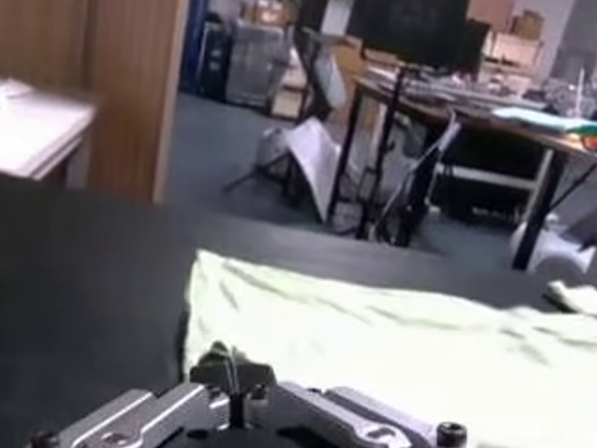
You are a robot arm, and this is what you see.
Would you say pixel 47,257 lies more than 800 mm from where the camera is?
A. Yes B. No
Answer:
B
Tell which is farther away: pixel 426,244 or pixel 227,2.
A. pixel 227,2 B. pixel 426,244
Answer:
A
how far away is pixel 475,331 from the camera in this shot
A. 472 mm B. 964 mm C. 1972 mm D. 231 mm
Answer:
A
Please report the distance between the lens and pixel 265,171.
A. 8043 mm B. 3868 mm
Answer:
B
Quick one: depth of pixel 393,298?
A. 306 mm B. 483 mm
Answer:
B
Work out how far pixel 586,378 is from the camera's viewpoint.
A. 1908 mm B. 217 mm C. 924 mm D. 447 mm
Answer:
D
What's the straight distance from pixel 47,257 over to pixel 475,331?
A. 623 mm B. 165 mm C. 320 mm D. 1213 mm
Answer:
C
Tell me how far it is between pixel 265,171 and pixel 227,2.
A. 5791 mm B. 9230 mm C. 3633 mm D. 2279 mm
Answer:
C
